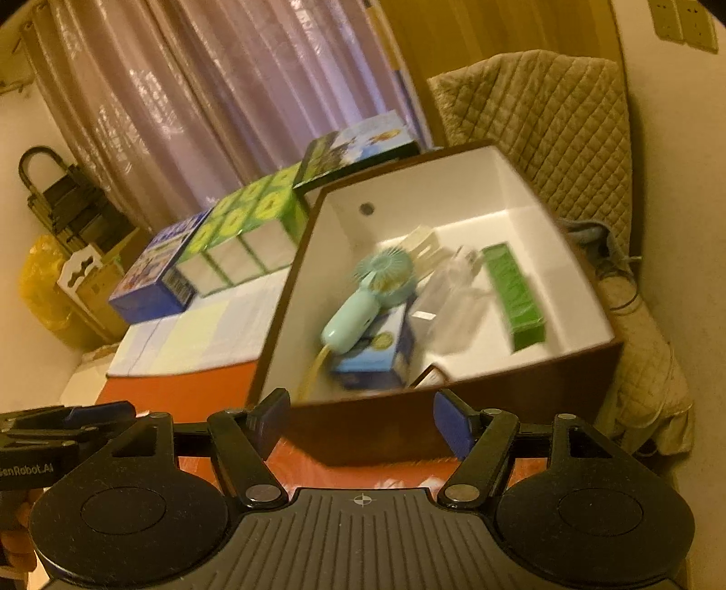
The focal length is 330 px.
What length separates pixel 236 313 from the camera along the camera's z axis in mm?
538

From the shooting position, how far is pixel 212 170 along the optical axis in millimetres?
1525

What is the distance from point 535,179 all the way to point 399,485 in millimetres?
626

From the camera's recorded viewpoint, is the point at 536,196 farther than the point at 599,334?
Yes

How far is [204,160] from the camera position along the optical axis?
147.7 centimetres

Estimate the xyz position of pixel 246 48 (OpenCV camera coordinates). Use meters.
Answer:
(-0.503, -1.155, 1.078)

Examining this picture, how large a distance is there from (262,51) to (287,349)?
1.462m

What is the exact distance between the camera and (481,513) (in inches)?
2.06

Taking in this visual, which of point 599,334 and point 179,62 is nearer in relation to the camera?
point 599,334

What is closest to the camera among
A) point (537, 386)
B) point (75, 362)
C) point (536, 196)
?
point (537, 386)

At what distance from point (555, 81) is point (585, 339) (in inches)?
22.13

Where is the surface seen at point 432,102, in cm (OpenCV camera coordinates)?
(14.0, -42.1, 57.2)

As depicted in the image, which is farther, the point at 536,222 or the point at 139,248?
the point at 139,248

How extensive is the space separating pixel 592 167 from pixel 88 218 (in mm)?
2367

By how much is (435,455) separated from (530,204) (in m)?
0.252

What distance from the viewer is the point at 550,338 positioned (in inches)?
11.33

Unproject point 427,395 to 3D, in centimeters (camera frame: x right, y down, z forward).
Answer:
(3.6, 4.5, 18.3)

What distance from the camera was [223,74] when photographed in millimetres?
1148

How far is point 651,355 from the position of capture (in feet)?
1.640

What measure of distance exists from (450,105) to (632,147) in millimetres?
476

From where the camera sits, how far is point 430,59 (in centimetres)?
50.8

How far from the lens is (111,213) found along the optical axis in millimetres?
1671

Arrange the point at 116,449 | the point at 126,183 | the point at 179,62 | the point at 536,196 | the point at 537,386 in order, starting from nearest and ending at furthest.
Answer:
the point at 116,449
the point at 537,386
the point at 536,196
the point at 179,62
the point at 126,183
